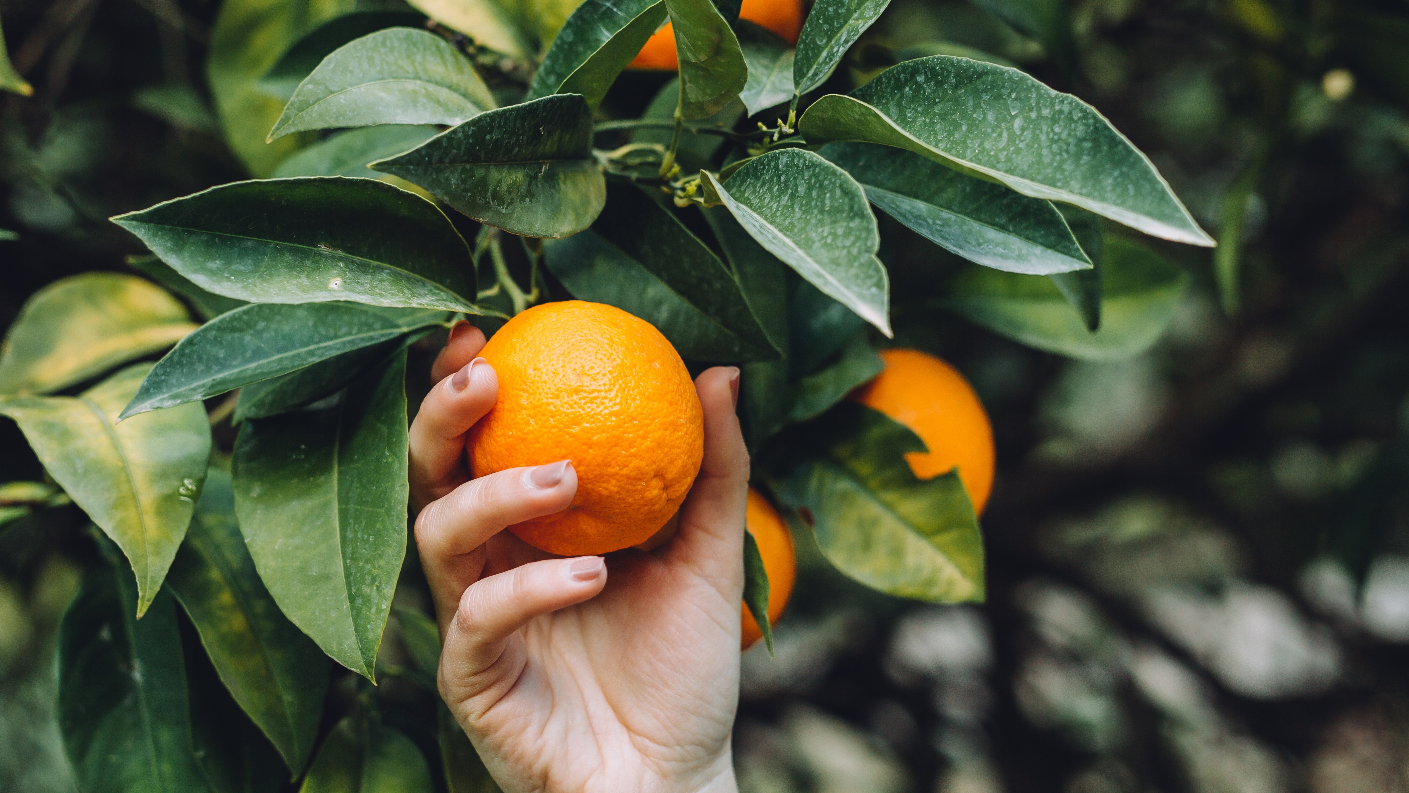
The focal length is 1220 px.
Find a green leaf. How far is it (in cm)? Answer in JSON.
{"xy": [1005, 137], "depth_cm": 30.2}
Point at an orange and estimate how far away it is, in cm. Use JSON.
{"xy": [592, 422], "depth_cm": 32.7}
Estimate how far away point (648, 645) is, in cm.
42.0
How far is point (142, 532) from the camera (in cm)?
35.5
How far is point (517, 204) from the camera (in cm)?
32.1
